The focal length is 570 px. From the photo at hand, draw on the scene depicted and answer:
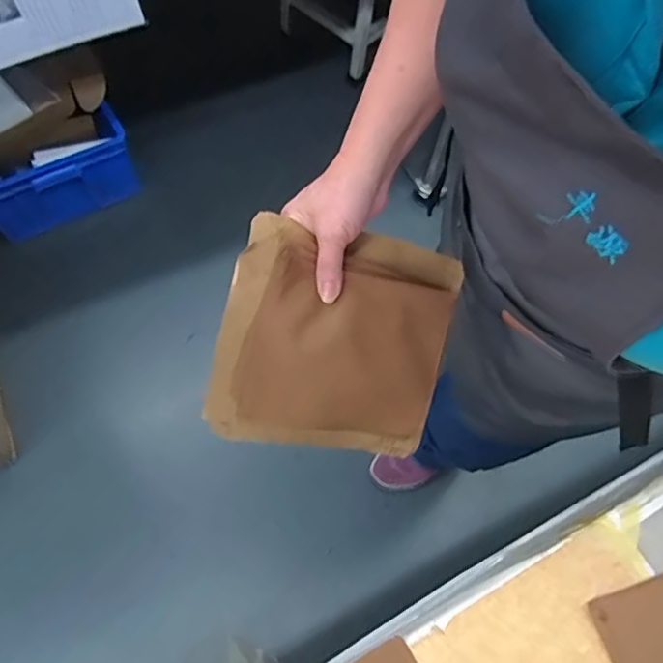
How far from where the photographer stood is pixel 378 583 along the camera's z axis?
3.584ft

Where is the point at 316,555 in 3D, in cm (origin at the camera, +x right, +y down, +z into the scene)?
(-3.0, 45.3, 114.3)

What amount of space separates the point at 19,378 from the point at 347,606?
84.1 centimetres

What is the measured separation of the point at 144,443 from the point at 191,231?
575mm

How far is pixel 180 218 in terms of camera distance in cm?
151.4

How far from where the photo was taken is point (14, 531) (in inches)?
45.88

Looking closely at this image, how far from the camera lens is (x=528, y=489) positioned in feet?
3.773

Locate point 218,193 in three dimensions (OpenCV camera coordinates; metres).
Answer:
(-0.311, -0.381, 1.562)

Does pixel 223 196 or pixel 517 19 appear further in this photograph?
pixel 223 196

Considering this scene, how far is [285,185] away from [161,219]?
361 mm

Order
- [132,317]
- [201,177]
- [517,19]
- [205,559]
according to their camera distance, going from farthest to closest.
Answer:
[201,177]
[132,317]
[205,559]
[517,19]

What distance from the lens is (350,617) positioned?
105.2cm

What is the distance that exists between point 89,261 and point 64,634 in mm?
816

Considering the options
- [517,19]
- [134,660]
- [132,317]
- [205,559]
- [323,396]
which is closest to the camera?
[517,19]

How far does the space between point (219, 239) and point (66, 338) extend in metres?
0.469

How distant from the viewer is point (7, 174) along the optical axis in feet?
4.133

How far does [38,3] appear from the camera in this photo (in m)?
0.852

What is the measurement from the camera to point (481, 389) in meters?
0.660

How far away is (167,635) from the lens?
3.525 feet

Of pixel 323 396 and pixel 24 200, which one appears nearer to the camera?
pixel 323 396

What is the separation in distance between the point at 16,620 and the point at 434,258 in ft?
3.610

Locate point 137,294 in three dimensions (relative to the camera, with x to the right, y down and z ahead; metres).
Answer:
(-0.489, -0.094, 1.427)

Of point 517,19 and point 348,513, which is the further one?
point 348,513
